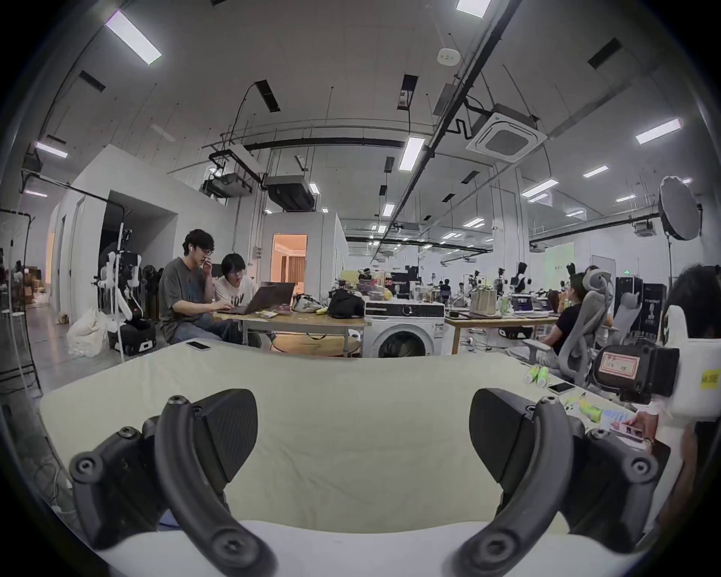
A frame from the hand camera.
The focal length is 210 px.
The point at (491, 212) sits 637 cm from the camera.
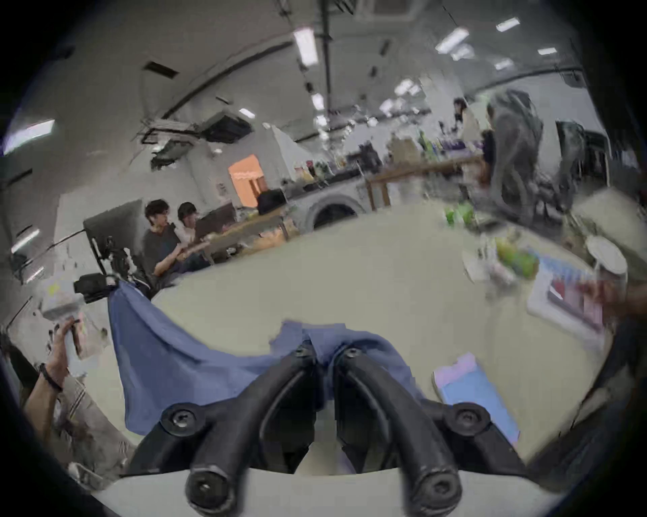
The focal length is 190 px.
The point at (302, 136) sits 663 cm from the camera.
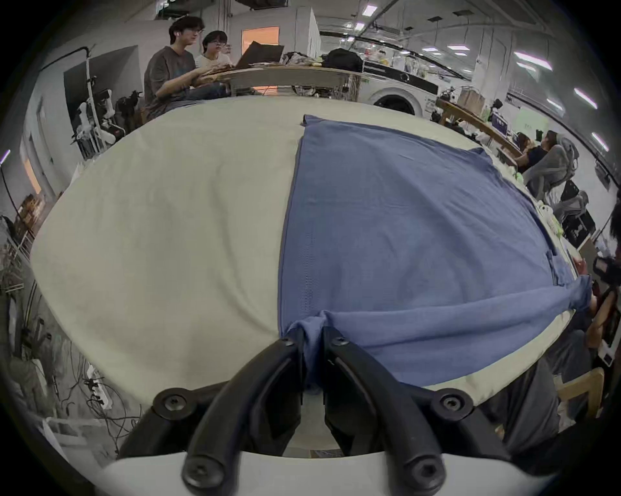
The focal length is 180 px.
The point at (342, 228) sits 16 cm from the camera.
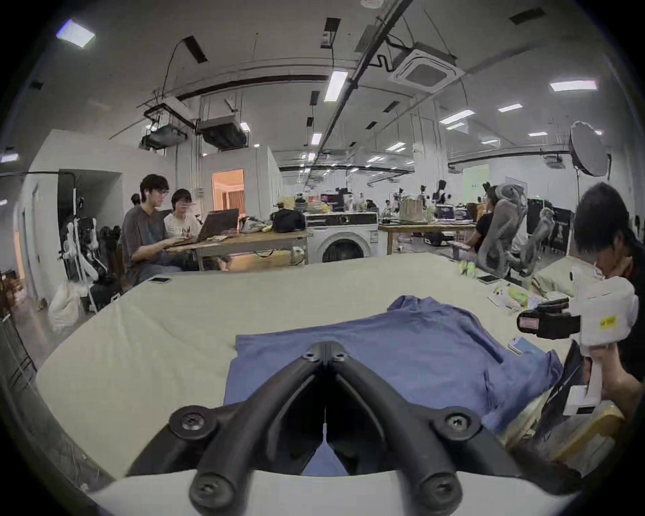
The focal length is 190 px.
The point at (489, 247) sits 107 cm from the camera.
